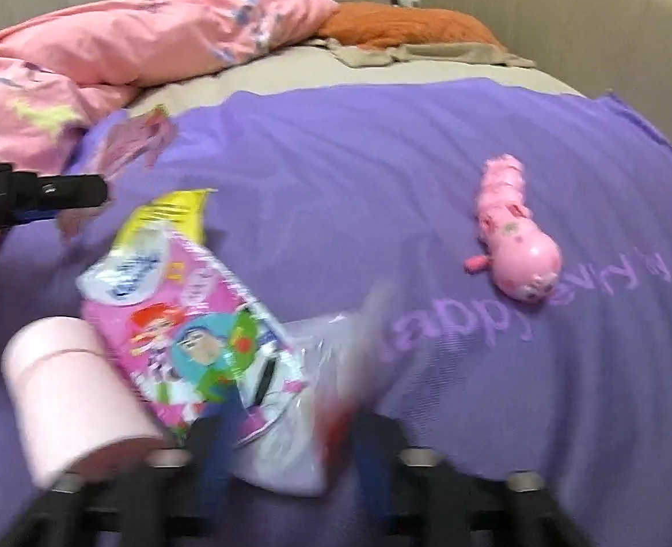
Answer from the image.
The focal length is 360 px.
Looking at point (x=515, y=359) and point (x=524, y=190), the one further back is point (x=524, y=190).
Relative to the camera, point (x=14, y=260) sits at a depth of nineteen centimetres.
Point (x=538, y=366) has a depth from the camera of thirteen centimetres.
In this photo, of point (x=148, y=134) and point (x=392, y=462), the more distant one is point (x=148, y=134).
The z-distance from the camera to point (x=422, y=475) is seven centimetres.
